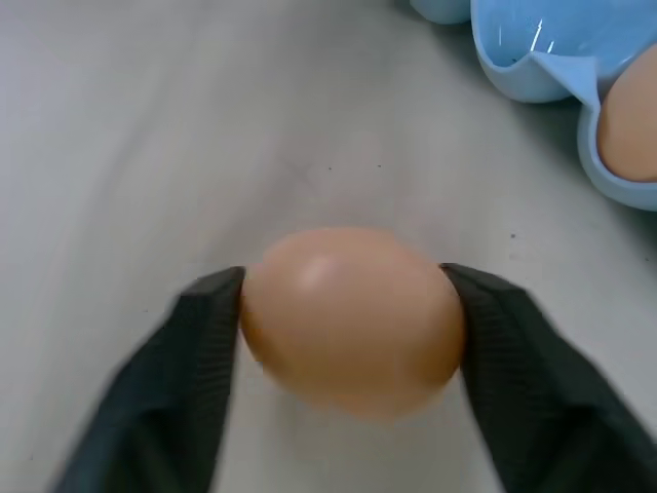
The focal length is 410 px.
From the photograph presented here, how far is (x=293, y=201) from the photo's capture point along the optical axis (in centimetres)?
13.9

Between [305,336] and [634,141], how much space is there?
107mm

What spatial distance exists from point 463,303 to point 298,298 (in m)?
0.03

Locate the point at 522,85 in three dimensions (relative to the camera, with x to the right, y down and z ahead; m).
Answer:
(0.067, -0.054, 0.133)

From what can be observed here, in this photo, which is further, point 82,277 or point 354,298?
point 82,277

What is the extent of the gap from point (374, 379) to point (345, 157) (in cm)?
9.0

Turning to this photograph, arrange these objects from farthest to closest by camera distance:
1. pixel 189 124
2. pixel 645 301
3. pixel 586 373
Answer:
1. pixel 189 124
2. pixel 645 301
3. pixel 586 373

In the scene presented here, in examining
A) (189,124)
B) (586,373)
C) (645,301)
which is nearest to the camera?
(586,373)

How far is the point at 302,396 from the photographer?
0.08m

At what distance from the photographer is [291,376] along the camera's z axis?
8.1 cm

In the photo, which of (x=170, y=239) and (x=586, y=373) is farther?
(x=170, y=239)

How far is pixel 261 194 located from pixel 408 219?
51 mm

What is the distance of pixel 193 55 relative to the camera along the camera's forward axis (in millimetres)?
174

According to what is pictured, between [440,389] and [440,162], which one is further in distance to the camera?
[440,162]

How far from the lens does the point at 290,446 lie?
0.08m

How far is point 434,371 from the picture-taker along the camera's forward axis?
0.08 m

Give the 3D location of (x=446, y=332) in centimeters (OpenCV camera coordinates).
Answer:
(2.4, 1.7, 7.9)

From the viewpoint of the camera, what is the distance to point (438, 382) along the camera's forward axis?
8.0cm

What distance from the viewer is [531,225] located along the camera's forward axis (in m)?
0.13

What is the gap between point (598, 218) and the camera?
127mm

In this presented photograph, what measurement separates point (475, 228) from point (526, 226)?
0.053 feet

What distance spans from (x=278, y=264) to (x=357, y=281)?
1.8 centimetres

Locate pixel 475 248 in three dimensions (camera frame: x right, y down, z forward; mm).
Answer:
(48, 1, 126)
